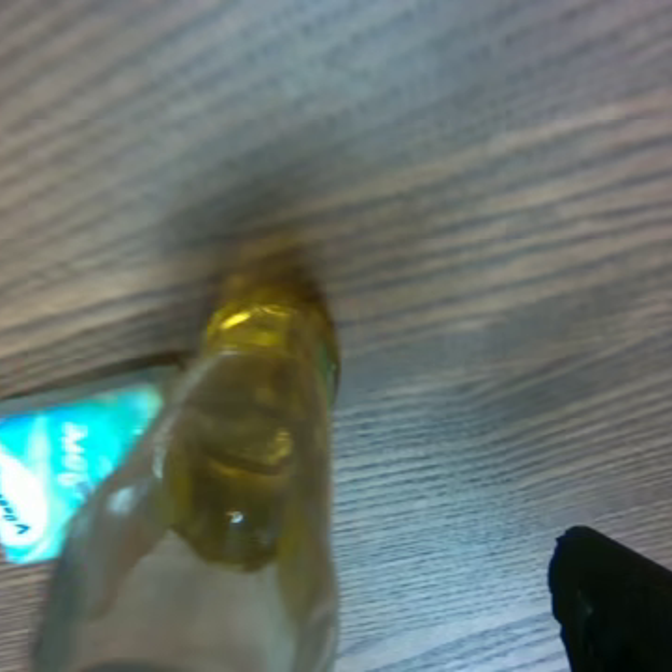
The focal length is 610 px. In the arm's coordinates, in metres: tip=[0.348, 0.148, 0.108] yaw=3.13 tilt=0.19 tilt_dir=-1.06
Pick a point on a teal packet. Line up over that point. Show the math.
Teal packet: pixel (45, 445)
Spot straight below the gripper: (294, 349)
Gap right in the picture ~ -0.077 m
Gap up in the picture ~ -0.027 m
Picture right, in the arm's axes = (cos(yaw), sin(yaw)) = (cos(3.13), sin(3.13)) = (-1.000, 0.012)
Picture up, in the arm's axes = (-sin(yaw), cos(yaw)) = (-0.012, -1.000)
Move = gap right * picture right + gap up * picture up = -0.077 * (-1.000, 0.012) + (-0.027) * (-0.012, -1.000) = (0.077, 0.026) m
New position = tip + move = (0.348, 0.148) + (0.077, 0.026) = (0.425, 0.174) m
Length of the move = sqrt(0.077**2 + 0.026**2) = 0.081 m
Lined up before the move (within 0.02 m)? 0.081 >= 0.02, so no
